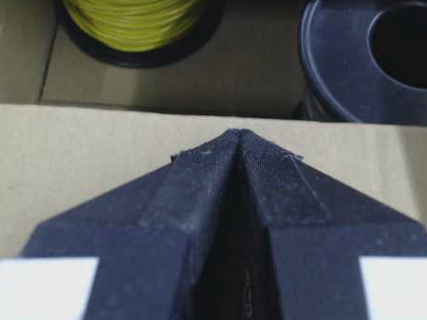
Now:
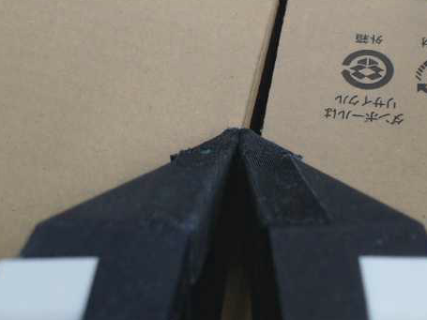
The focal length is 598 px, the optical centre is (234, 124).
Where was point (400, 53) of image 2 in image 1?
out of view
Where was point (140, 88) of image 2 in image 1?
out of view
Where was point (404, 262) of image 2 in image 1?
on the gripper
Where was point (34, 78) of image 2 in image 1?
out of view
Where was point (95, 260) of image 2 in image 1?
on the gripper
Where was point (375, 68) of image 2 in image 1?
out of view
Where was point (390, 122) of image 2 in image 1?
out of view
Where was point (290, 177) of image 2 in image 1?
on the gripper
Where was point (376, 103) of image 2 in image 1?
out of view
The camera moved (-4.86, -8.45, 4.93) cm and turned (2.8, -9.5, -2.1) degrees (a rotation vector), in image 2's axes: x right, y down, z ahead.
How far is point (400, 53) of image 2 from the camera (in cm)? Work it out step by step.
In image 1: out of view, so can't triangulate
Depth ≈ 15.8 cm
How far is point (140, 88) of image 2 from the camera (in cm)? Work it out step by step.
In image 1: out of view, so can't triangulate
Depth ≈ 15.2 cm
